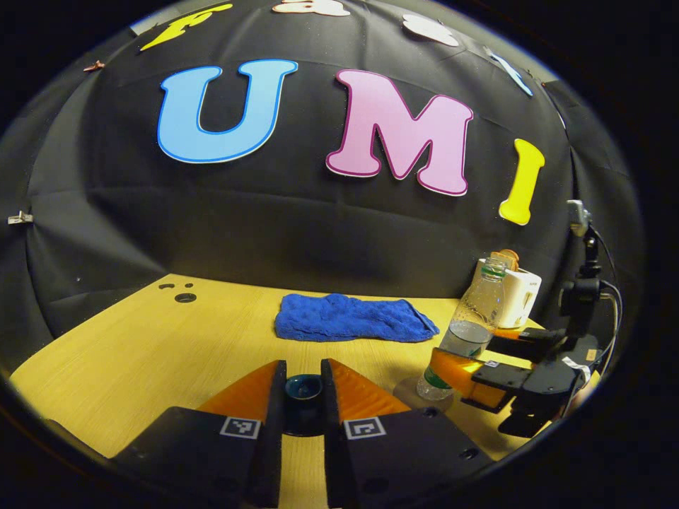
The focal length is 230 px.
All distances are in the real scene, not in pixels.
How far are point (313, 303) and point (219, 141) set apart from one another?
1.479 ft

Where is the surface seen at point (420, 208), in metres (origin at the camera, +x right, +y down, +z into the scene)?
(0.195, -0.122, 0.500)

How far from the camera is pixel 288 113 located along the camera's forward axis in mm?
371

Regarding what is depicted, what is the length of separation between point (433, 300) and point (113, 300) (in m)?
0.98

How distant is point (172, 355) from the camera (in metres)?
0.24

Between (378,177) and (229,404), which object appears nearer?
(229,404)

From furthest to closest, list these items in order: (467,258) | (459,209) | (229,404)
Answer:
(467,258) > (459,209) > (229,404)

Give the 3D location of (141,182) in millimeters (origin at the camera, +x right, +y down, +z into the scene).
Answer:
(-469, -209, 361)

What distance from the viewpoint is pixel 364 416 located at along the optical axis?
0.226ft

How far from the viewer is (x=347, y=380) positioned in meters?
0.10

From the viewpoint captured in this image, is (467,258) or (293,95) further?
(467,258)

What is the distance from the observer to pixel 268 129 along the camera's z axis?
14.81 inches

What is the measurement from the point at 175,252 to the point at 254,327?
0.34 meters

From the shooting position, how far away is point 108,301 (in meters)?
0.39

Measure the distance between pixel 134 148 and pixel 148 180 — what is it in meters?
0.12

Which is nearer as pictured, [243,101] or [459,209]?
[243,101]

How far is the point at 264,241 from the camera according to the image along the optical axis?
49.7 cm

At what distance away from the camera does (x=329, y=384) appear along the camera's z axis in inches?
3.88

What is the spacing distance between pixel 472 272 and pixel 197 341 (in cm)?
72.6

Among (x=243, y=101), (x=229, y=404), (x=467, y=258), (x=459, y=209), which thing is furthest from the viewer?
(x=467, y=258)

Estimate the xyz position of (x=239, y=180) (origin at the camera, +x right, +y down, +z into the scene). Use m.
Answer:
(-0.207, -0.182, 0.419)

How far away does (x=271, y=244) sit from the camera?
1.645ft

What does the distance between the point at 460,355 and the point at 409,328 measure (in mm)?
227
